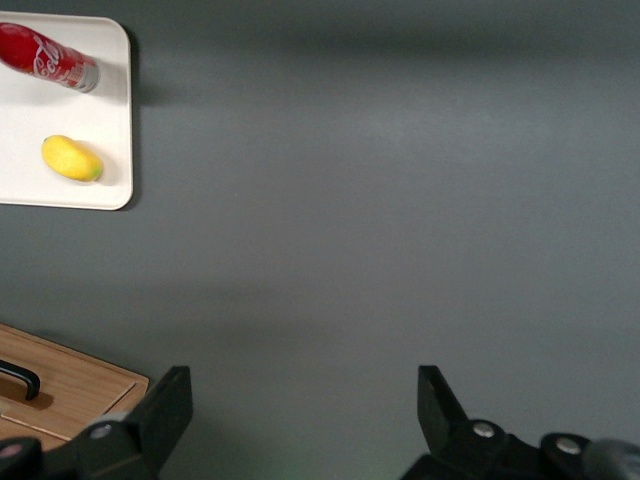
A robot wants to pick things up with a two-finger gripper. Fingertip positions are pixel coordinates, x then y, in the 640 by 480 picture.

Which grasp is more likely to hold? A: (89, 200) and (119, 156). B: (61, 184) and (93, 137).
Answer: B

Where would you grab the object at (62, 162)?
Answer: [[65, 182], [89, 136]]

